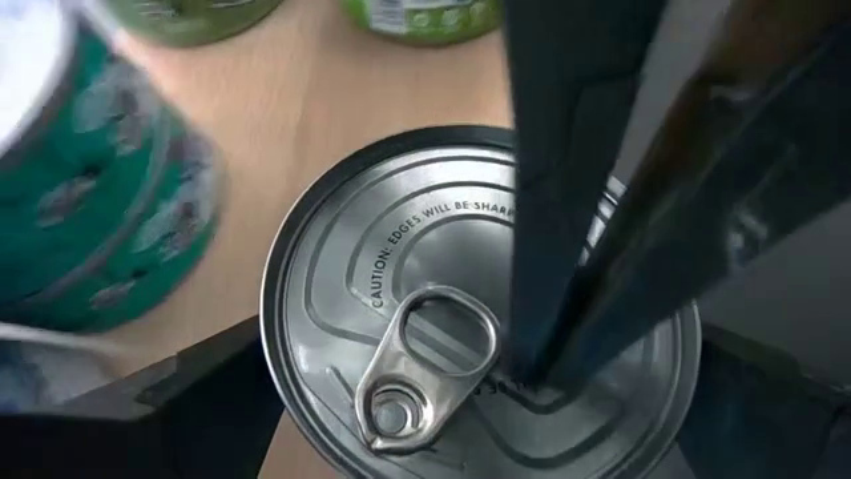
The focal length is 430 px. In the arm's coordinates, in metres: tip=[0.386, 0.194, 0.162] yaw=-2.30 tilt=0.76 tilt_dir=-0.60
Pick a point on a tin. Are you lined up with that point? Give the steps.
Tin: pixel (482, 296)
Where the gripper would land if lowered vertically: (469, 319)
Error right in the image ≈ 0.003 m
Error up in the image ≈ -0.002 m
Image right, in the arm's axes = (cos(yaw), sin(yaw)) = (cos(-2.30), sin(-2.30)) = (-0.666, -0.746)
Image up, in the arm's axes = (-sin(yaw), cos(yaw)) = (0.746, -0.666)
Move = error right * image right + error up * image up = 0.003 * (-0.666, -0.746) + (-0.002) * (0.746, -0.666) = (-0.003, -0.001) m
New position = tip + move = (0.386, 0.194) + (-0.003, -0.001) = (0.383, 0.193) m
Distance to move = sqrt((-0.003)^2 + (-0.001)^2) = 0.003 m
Lined up (within 0.02 m)? 0.003 < 0.02, so yes
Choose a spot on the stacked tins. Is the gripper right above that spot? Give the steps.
Stacked tins: pixel (100, 220)
Where the gripper would land if lowered vertically: (469, 319)
Error right in the image ≈ -0.095 m
Error up in the image ≈ 0.024 m
Image right, in the arm's axes = (cos(yaw), sin(yaw)) = (cos(-2.30), sin(-2.30)) = (-0.666, -0.746)
Image up, in the arm's axes = (-sin(yaw), cos(yaw)) = (0.746, -0.666)
Move = error right * image right + error up * image up = -0.095 * (-0.666, -0.746) + 0.024 * (0.746, -0.666) = (0.081, 0.055) m
New position = tip + move = (0.386, 0.194) + (0.081, 0.055) = (0.467, 0.249) m
Distance to move = sqrt(0.081^2 + 0.055^2) = 0.098 m
Lined up (within 0.02 m)? 0.098 >= 0.02, so no
